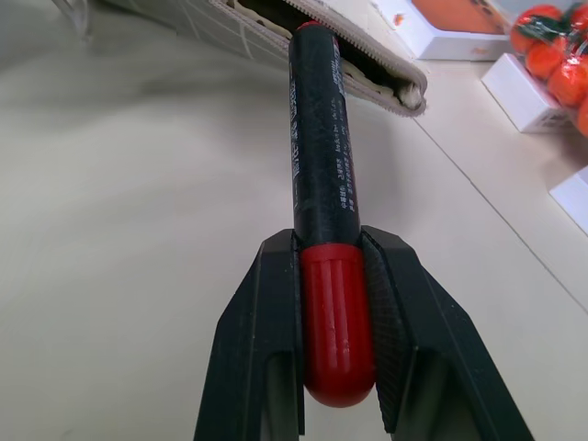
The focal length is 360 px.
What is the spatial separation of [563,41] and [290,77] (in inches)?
12.71

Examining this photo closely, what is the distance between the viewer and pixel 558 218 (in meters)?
0.29

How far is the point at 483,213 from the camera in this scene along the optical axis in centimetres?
26.4

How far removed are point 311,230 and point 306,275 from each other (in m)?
0.01

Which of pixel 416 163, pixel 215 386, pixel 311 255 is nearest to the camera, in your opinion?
pixel 215 386

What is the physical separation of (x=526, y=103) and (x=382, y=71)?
0.27 m

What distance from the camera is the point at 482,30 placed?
394 millimetres

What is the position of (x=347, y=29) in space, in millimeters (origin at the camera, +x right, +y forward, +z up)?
(20, 125, 66)

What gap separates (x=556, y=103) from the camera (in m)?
0.33

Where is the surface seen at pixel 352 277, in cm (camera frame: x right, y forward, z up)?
(1.3, 7.6, -1.2)

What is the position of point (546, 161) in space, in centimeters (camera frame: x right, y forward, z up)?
(24.1, 33.9, 5.5)

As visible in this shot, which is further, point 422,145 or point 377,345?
point 422,145

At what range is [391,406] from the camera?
2.53 inches

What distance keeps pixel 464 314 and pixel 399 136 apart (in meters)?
0.24

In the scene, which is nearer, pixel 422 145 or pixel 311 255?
pixel 311 255

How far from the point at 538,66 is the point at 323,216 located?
0.34 metres

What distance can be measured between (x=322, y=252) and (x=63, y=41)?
208 millimetres

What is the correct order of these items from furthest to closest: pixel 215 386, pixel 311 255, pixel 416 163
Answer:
pixel 416 163 > pixel 311 255 > pixel 215 386

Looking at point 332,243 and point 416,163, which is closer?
point 332,243

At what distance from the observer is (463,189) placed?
27.2 cm

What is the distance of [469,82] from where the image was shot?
377 mm

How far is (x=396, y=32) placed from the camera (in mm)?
358

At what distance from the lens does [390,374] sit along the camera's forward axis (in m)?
0.06
